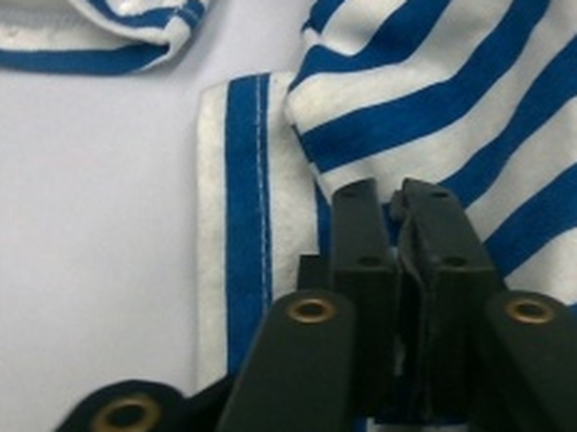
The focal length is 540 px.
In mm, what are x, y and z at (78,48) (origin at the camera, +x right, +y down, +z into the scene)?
(-53, -43, 148)

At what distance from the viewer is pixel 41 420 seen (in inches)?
4.14

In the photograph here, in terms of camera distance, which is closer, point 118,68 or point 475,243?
point 475,243

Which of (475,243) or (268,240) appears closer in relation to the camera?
(475,243)

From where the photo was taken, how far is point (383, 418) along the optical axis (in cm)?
8.4

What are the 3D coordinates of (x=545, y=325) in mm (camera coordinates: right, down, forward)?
(34, 15, 68)

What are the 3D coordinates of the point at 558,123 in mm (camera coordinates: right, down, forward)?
(52, -18, 101)

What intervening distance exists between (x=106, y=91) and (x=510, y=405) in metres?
0.119

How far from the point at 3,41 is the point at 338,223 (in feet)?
0.369

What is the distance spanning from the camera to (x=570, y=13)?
0.111 meters

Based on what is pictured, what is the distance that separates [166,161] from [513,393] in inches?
3.67

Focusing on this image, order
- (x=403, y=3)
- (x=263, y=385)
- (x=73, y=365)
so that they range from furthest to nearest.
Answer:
(x=403, y=3) > (x=73, y=365) > (x=263, y=385)

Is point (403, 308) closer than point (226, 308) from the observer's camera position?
Yes

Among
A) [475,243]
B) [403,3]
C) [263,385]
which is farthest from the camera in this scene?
[403,3]

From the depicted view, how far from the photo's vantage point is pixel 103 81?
0.470 ft

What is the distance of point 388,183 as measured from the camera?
0.108 metres

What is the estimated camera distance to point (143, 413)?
0.061 m

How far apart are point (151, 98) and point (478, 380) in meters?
0.102

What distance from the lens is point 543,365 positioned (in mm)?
61

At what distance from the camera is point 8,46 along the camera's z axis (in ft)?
0.498

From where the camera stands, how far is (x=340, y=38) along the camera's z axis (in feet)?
0.436

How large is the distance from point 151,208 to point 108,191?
0.011 metres

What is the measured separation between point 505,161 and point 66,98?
106 millimetres
